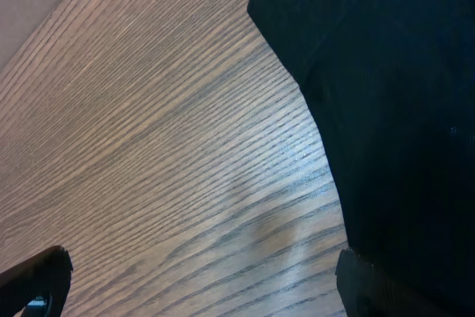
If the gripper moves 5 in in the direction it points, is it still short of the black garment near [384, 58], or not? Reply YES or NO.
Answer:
NO
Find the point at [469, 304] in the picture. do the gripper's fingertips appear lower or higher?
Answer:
higher
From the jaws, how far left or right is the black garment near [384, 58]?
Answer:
9.4 cm right
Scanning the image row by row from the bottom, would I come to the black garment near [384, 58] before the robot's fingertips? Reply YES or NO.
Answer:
NO
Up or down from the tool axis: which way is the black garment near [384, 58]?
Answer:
up
